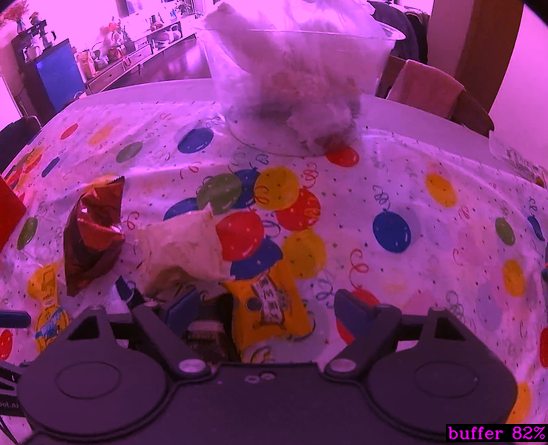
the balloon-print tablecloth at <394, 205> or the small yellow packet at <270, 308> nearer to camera small yellow packet
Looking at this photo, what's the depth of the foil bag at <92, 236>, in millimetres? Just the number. 169
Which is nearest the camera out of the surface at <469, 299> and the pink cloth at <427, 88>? surface at <469, 299>
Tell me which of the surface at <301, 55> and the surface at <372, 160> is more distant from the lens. surface at <372, 160>
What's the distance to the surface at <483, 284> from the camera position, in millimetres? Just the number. 181
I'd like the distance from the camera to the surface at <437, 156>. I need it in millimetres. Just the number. 280
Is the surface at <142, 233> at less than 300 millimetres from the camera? Yes
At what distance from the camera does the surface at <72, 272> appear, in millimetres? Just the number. 171
